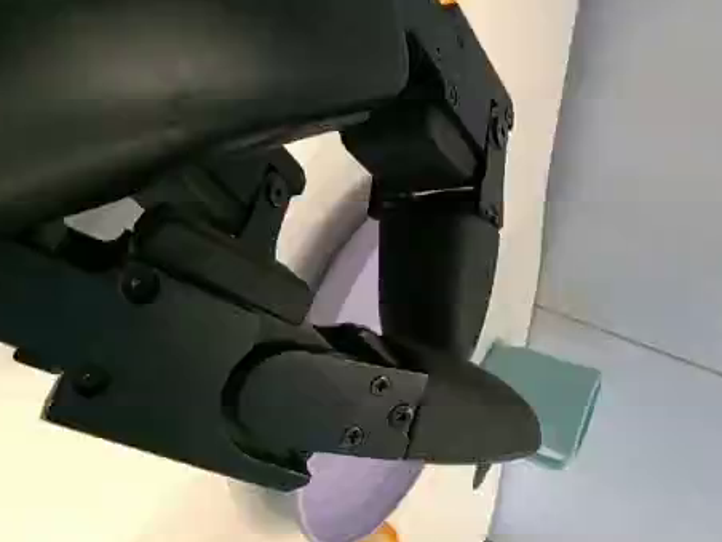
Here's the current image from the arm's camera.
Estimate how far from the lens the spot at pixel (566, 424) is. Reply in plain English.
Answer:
The z-distance from the camera to the spot at pixel (566, 424) is 488 millimetres.
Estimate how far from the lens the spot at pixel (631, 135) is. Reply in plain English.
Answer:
The z-distance from the camera to the spot at pixel (631, 135) is 503 millimetres.
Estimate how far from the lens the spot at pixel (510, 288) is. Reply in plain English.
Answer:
The z-distance from the camera to the spot at pixel (510, 288) is 561 millimetres.
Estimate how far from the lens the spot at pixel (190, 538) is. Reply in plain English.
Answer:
The z-distance from the camera to the spot at pixel (190, 538) is 265 millimetres.
